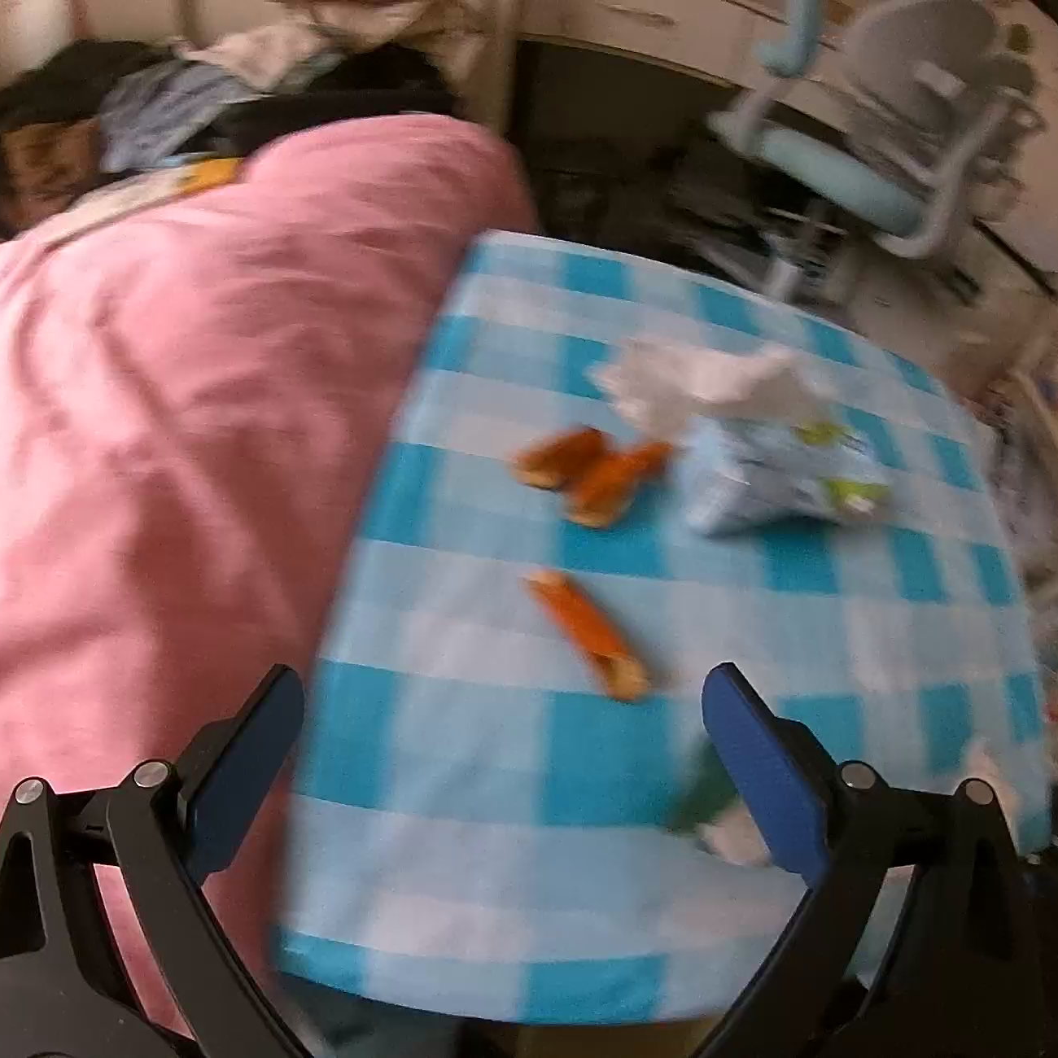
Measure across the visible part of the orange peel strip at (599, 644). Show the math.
Physical size ≈ 6.7 cm
Endpoints: (543, 571), (641, 698)
Apparent size = √((641 - 543)² + (698 - 571)²) = 160 px
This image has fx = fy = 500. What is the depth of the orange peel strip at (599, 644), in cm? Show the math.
Distance from the camera = focal length · physical size / apparent size = 500 · 6.7 / 160 = 20.9 cm
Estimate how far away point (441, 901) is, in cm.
14.4
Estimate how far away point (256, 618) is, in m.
0.175
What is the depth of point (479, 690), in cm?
18.9
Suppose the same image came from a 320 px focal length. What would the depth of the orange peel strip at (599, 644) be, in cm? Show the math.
Distance from the camera = focal length · physical size / apparent size = 320 · 6.7 / 160 = 13.4 cm
